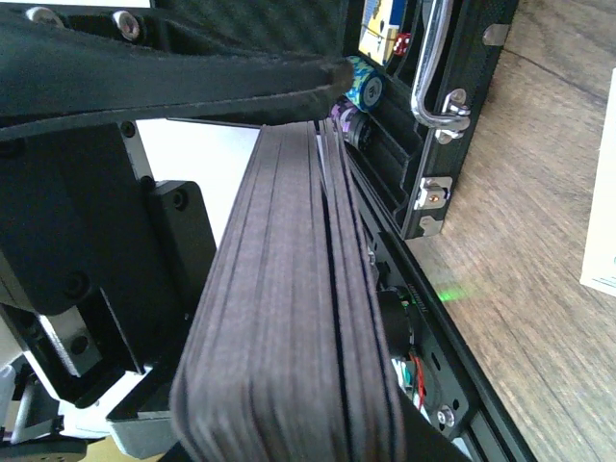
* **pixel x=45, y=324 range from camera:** 9 centimetres
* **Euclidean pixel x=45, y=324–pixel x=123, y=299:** 2 centimetres
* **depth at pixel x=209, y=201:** 56 centimetres
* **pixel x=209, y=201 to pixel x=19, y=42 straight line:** 50 centimetres
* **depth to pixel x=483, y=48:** 22 centimetres
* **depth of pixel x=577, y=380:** 19 centimetres
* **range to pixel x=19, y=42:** 7 centimetres
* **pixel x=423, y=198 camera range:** 27 centimetres
